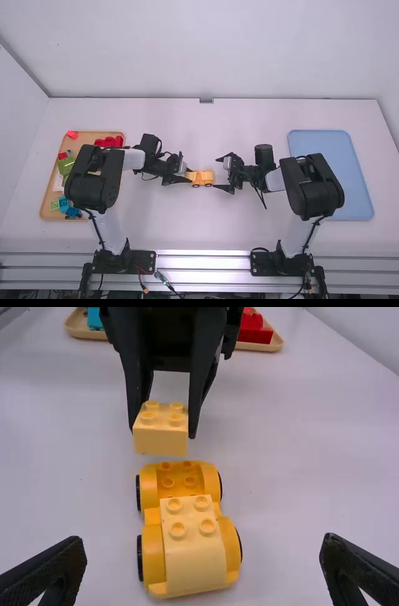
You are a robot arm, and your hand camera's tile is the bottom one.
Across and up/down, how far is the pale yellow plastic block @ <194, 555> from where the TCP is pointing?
0.4 cm to the left, 2.7 cm down
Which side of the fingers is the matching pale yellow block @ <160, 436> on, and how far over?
2.4 cm to the left
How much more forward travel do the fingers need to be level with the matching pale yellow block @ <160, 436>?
6.4 cm
